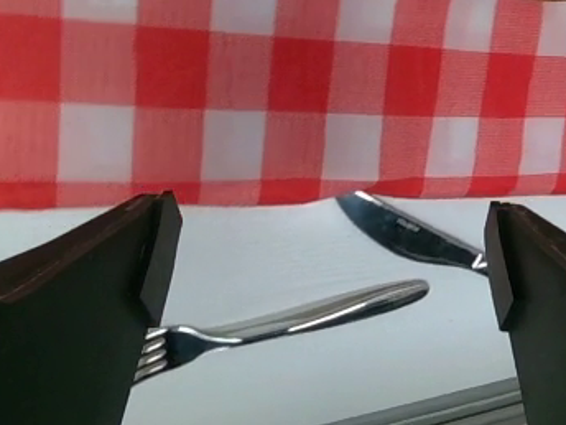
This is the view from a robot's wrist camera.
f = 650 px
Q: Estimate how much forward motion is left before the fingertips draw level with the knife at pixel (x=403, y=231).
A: 10.4 cm
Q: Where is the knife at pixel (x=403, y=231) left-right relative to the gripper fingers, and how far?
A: 3.2 cm to the right
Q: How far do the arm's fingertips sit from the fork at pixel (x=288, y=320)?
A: 21.5 cm
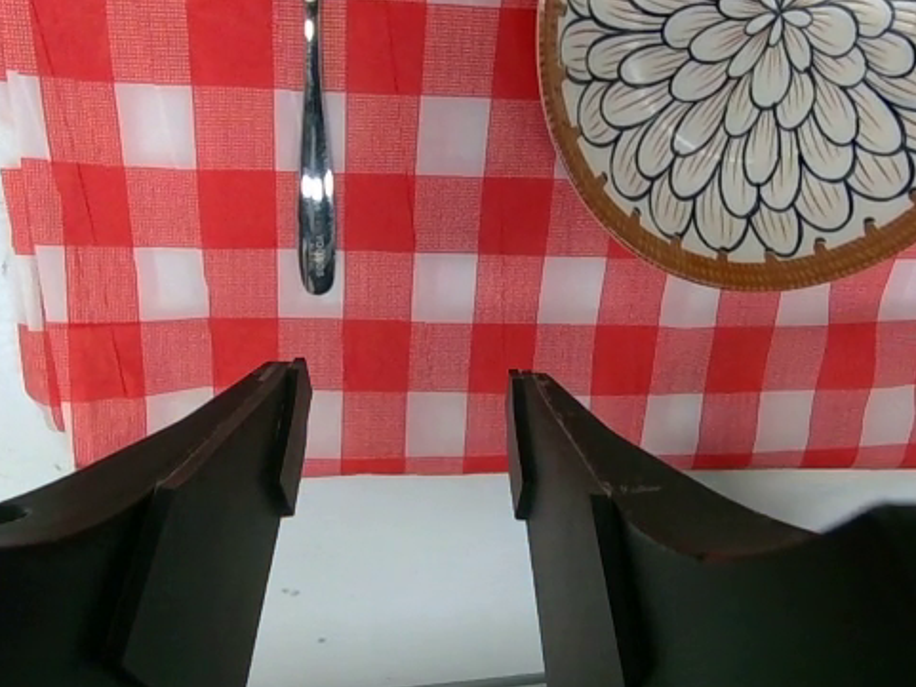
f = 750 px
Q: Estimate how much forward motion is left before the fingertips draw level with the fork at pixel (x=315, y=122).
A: 14.5 cm
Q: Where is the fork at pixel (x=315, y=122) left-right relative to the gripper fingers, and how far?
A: 3.9 cm to the left
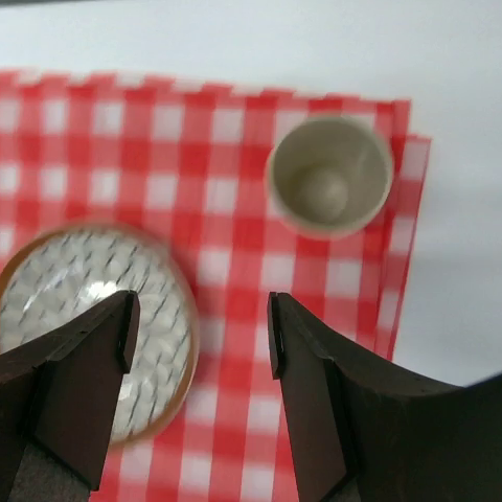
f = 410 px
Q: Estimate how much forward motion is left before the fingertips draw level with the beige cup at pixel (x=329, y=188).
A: 19.0 cm
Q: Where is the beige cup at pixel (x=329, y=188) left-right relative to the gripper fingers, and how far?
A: 10.3 cm to the right
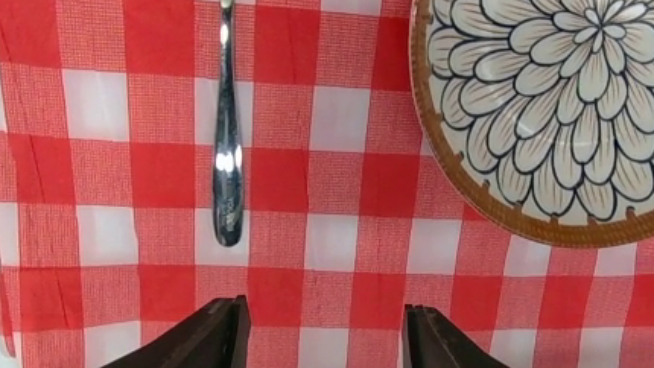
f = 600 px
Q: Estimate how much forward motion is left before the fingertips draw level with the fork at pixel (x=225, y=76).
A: 14.5 cm
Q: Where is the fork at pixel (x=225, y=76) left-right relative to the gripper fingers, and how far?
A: 4.8 cm to the left
